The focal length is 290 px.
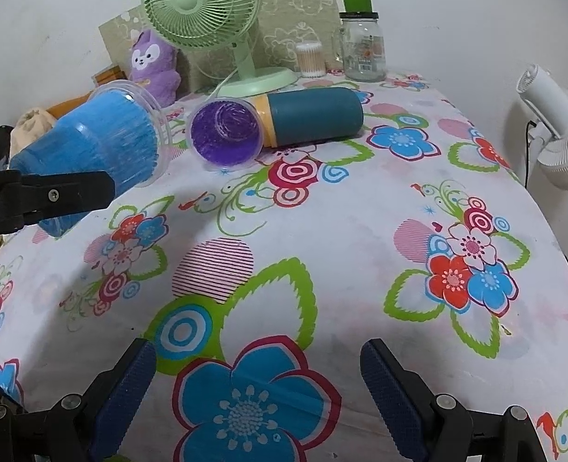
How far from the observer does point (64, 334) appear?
6.46 inches

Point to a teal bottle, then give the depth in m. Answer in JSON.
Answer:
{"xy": [311, 116], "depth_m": 0.275}

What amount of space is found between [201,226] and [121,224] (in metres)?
0.10

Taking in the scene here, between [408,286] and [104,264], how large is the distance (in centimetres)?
23.9

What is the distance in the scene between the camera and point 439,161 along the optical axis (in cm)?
25.1

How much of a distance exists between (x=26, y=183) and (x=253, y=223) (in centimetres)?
16.4

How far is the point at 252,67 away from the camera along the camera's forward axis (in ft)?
1.71

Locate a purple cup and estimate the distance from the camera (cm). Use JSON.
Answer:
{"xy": [225, 132], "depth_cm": 31.7}

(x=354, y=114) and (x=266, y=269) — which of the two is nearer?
(x=266, y=269)

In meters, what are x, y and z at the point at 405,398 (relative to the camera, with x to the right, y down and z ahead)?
(0.038, 0.049, 0.070)

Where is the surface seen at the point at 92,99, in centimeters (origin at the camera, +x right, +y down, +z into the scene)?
(-11.0, -8.3, 13.0)

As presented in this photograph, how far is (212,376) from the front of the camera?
13.4cm

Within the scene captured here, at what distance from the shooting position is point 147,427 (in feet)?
0.37

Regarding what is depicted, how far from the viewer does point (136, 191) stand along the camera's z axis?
299mm

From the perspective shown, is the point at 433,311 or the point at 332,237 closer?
the point at 433,311

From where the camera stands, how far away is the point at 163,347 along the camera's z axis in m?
0.15

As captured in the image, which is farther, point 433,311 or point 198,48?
point 198,48

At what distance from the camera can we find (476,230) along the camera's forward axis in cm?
18.1

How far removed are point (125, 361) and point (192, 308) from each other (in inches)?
3.45
